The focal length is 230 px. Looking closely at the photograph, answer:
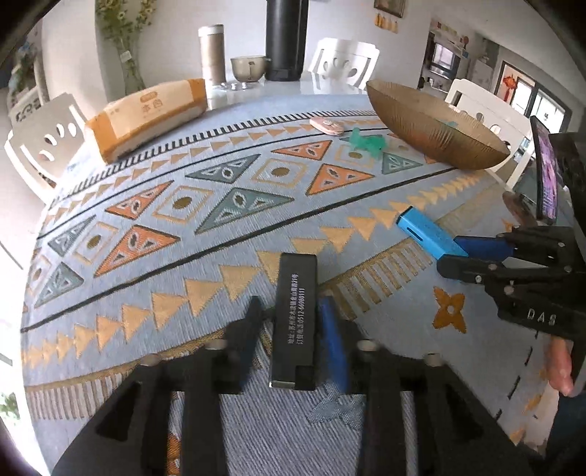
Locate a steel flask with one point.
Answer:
[211,51]

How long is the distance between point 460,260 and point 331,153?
0.601 ft

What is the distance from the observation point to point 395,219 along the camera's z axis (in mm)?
182

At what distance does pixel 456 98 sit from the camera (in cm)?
49.2

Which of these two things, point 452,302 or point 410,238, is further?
point 410,238

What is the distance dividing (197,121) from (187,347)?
33.6cm

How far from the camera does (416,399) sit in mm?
53

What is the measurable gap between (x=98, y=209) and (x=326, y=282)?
9.56 inches

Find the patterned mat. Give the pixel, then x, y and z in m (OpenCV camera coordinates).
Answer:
[219,205], at (-0.060, -0.033, 0.182)

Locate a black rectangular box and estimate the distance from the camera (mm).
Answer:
(296, 278), 128 mm

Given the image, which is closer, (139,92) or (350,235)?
(350,235)

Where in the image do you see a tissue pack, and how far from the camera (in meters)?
[146, 114], 0.231 meters

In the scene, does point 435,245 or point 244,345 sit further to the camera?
point 435,245

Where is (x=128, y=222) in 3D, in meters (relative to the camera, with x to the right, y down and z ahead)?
(-0.148, -0.020, 0.167)

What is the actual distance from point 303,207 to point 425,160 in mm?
217

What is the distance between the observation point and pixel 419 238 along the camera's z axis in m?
0.162

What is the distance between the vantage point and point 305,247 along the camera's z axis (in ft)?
0.522

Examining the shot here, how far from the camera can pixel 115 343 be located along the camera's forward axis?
0.103 m

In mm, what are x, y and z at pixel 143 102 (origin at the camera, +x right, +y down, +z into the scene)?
(-208, -201, 219)

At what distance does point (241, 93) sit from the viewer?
1.389 ft

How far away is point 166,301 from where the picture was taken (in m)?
0.126
